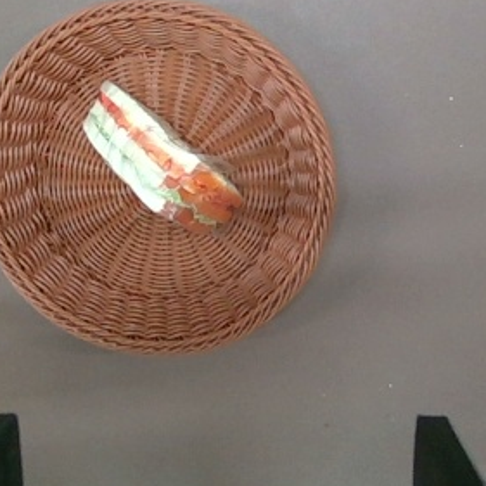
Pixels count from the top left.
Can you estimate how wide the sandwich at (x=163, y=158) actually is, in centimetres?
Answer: 5.0 cm
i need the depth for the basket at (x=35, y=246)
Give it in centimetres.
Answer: 58.3 cm
